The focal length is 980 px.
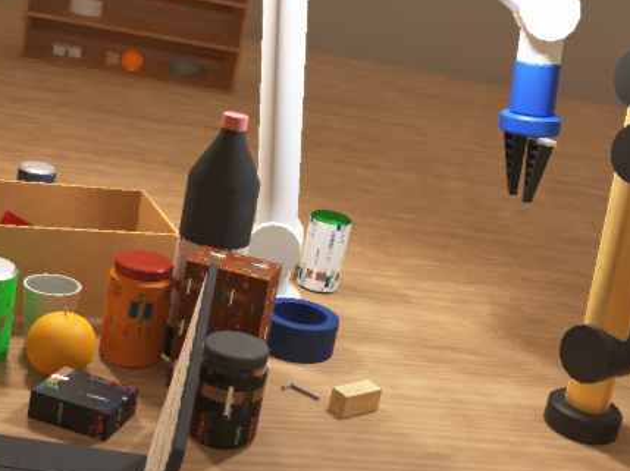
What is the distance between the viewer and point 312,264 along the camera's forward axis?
1542 millimetres

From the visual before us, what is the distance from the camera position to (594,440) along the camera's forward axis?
3.988 ft

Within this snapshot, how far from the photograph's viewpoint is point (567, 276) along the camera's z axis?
192.4cm

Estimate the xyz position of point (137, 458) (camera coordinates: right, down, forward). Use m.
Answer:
(-0.174, 0.219, 0.974)

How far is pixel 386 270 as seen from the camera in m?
1.735

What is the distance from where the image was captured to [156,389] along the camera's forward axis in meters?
1.145

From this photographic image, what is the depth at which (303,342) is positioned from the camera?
50.39 inches

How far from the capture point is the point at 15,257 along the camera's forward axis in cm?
123.4

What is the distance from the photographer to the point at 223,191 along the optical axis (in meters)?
1.158

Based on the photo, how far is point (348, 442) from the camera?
1111 millimetres
